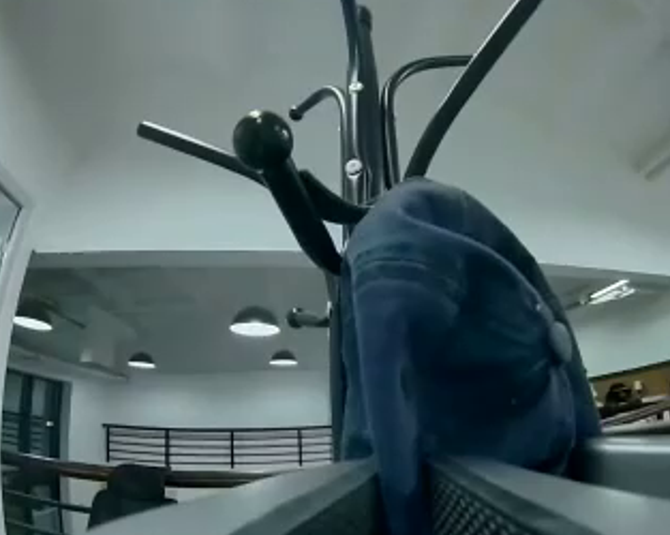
farther from camera: point column 157, row 95 than point column 116, row 225? True or false?
true
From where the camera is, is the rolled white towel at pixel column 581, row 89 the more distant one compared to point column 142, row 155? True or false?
not in the image
Give the pixel coordinates of the stand.
column 356, row 99
Depth to point column 123, row 189, please. Answer in feet.
6.6ft
